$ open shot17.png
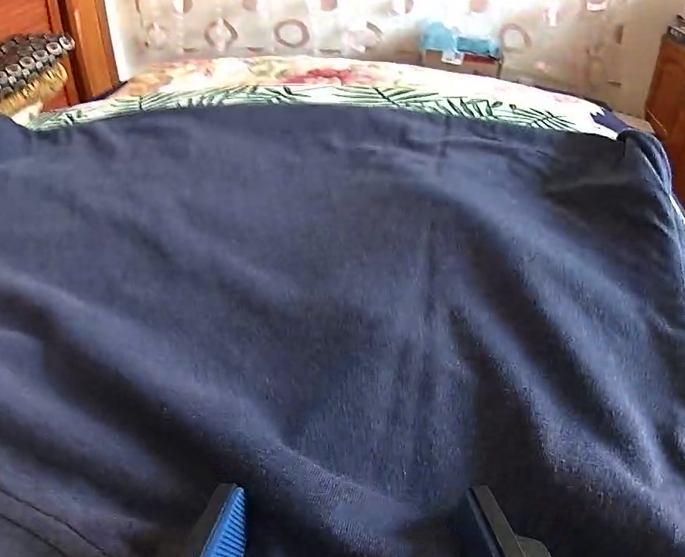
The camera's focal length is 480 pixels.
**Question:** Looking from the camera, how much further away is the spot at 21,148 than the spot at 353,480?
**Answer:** 230 millimeters

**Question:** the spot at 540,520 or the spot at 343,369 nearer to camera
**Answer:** The spot at 540,520

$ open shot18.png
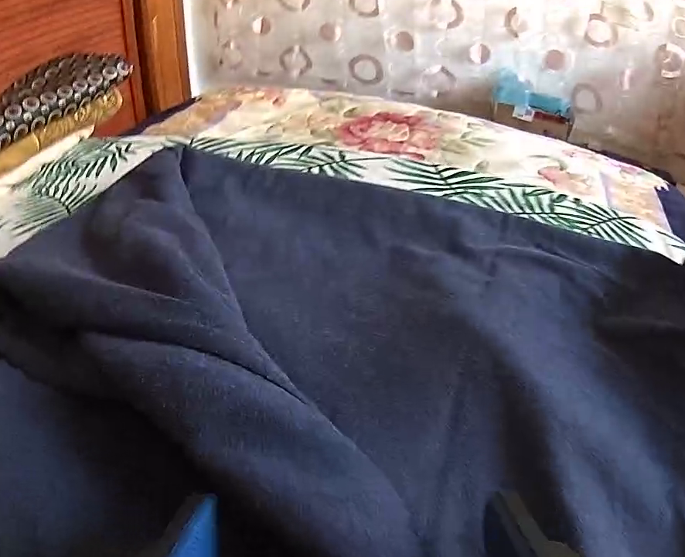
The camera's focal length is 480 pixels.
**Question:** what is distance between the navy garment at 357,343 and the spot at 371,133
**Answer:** 1110 millimeters

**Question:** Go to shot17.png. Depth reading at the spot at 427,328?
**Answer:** 160 millimeters

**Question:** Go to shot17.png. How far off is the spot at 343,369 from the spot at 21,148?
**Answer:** 380 millimeters

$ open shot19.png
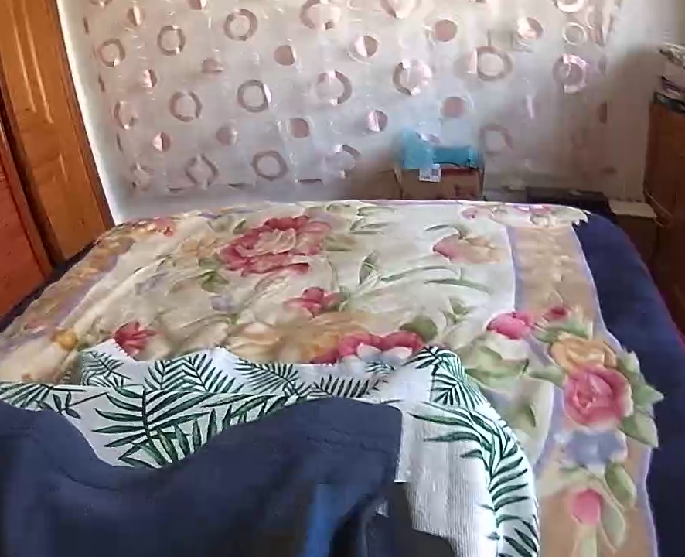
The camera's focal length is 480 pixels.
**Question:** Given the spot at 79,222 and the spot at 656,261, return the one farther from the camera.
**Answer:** The spot at 79,222

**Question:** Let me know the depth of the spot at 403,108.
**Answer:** 1861 millimeters

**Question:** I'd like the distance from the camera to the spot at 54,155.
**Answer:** 1948 millimeters

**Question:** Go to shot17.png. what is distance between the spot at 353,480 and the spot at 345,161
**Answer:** 178 millimeters

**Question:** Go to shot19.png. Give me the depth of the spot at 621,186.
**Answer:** 1766 millimeters

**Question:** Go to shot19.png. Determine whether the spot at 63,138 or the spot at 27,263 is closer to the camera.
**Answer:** The spot at 27,263

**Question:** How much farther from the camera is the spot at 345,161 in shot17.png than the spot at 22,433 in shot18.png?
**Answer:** 107 millimeters

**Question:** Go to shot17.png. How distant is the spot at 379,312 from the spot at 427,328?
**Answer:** 18 millimeters

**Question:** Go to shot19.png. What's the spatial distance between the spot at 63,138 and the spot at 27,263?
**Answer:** 1035 millimeters

